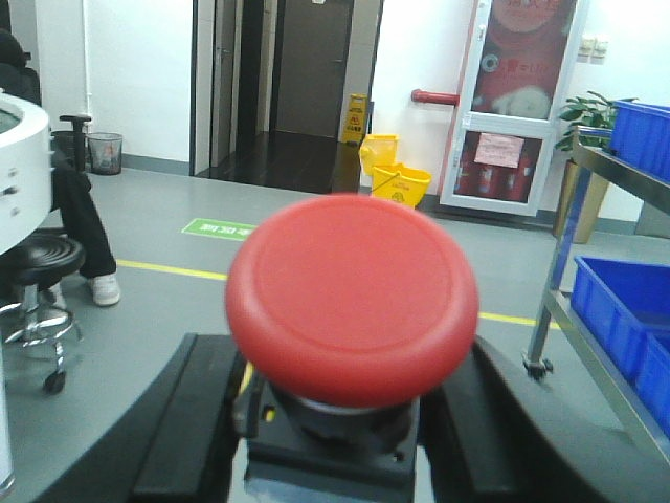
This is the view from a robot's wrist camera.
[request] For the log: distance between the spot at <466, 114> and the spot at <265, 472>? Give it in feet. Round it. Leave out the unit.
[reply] 12
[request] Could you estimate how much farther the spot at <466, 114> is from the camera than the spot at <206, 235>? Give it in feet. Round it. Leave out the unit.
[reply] 2
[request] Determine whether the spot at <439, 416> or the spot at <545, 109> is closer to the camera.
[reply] spot at <439, 416>
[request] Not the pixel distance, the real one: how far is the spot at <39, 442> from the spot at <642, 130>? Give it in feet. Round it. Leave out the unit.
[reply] 6
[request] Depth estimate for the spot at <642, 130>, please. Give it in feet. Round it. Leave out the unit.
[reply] 5
